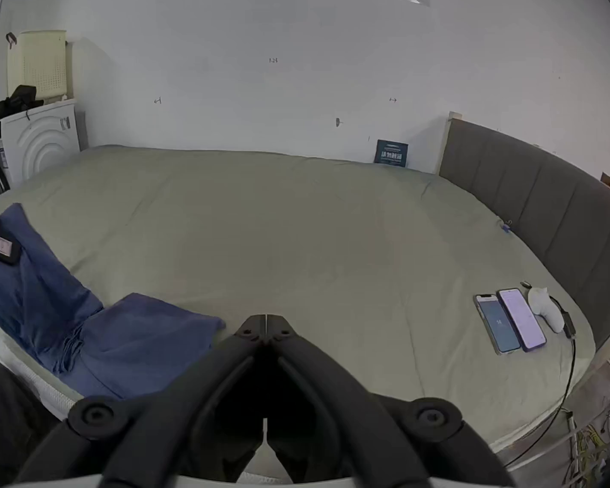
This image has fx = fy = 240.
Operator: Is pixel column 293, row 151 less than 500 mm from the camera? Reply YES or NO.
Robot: NO
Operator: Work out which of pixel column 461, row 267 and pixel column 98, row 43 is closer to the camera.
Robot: pixel column 461, row 267
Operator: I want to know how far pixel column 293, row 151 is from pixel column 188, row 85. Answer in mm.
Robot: 652 mm
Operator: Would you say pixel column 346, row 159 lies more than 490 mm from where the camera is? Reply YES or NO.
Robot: YES
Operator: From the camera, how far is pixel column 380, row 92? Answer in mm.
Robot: 1000 mm
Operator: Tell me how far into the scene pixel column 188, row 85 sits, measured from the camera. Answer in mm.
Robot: 947 mm
